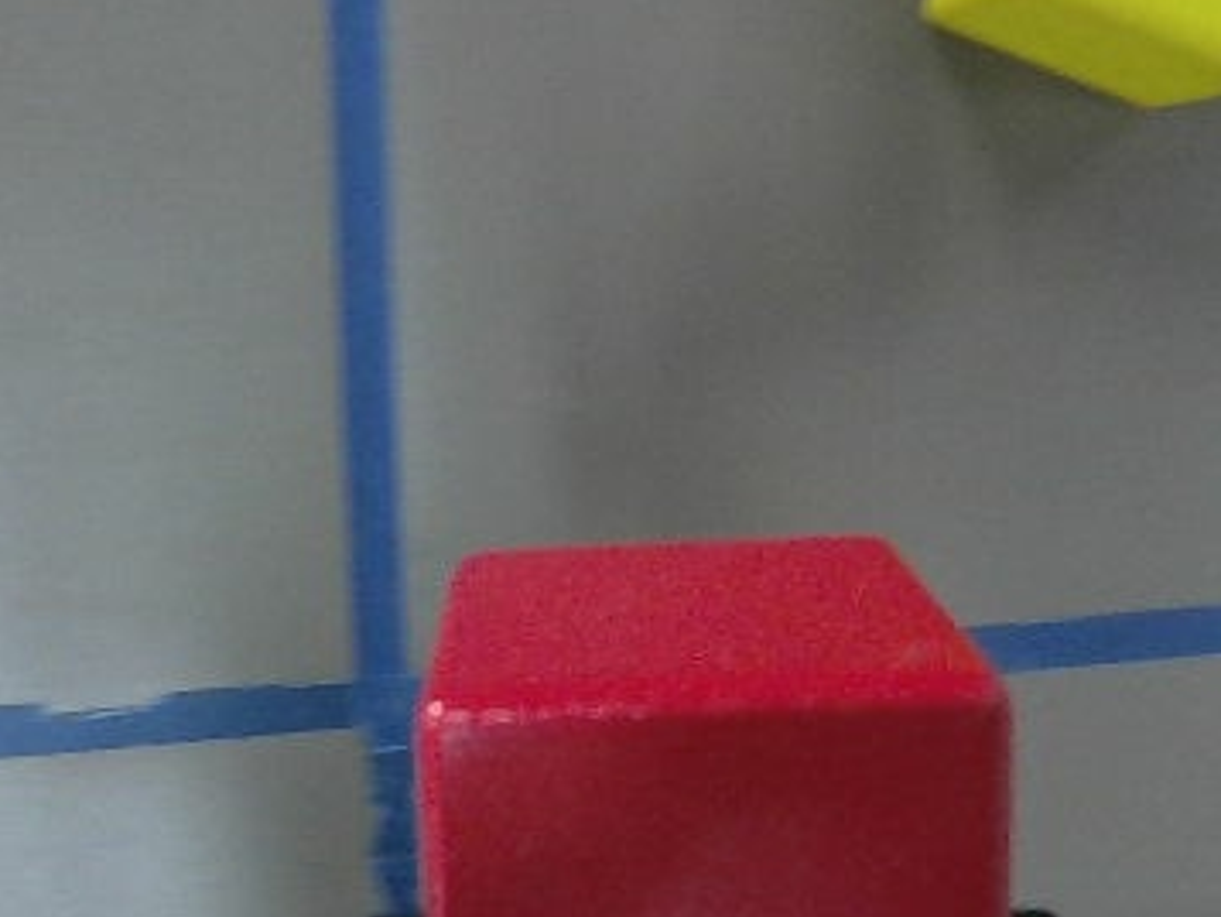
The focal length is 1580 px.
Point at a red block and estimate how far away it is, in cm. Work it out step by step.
Location: (719, 764)
Edges: (426, 893), (1004, 870)
Span in the image = √((1004 − 426)² + (893 − 870)²) = 578 px
Physical span ≈ 5.0 cm
Distance from the camera = focal length × physical span ÷ span in the image = 1580 × 5.0 ÷ 578 = 13.7 cm
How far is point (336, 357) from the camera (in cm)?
29.3
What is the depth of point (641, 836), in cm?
13.5
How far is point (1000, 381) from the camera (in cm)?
30.9
